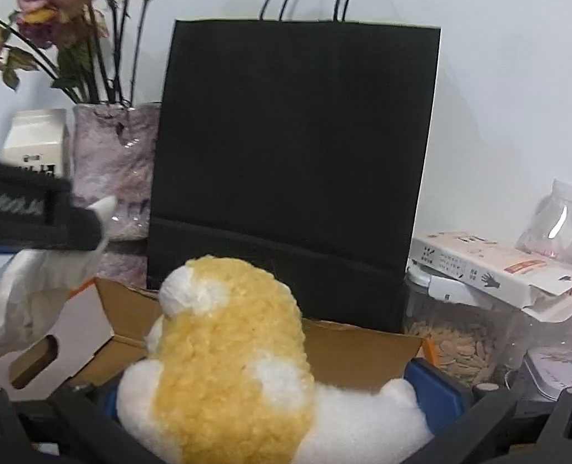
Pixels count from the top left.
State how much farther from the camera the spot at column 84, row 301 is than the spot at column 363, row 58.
5.5 cm.
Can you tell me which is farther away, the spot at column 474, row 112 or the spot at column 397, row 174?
The spot at column 474, row 112.
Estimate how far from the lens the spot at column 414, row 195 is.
30.7 cm.
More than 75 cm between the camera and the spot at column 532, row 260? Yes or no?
No.
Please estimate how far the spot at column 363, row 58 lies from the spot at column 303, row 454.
29.5 cm.
